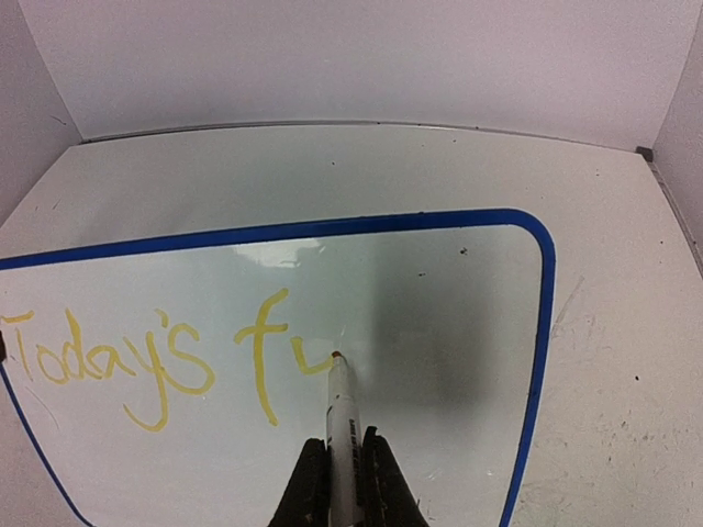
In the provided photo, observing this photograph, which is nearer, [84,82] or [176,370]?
[176,370]

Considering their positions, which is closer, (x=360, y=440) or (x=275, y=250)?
(x=360, y=440)

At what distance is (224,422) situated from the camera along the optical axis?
0.511ft

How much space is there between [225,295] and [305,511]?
0.093m

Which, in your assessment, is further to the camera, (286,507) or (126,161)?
(126,161)

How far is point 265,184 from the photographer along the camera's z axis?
0.468 m

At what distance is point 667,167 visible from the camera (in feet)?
1.383

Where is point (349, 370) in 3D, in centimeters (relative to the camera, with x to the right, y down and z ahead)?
(0.3, 4.1, 14.4)

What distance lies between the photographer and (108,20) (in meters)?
0.487

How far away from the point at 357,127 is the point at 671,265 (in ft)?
1.499

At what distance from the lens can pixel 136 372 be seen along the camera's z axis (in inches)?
5.97

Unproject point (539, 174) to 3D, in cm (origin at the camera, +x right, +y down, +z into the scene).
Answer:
(25.0, -11.5, 42.8)

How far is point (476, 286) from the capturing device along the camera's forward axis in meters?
0.131

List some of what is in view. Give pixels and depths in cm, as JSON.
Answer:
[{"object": "white marker", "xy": [343, 423], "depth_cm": 9.8}]

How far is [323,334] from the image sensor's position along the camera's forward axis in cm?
14.0

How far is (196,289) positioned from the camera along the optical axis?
5.44 inches

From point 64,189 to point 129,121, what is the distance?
8.27 inches

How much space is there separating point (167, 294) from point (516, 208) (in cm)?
37.6
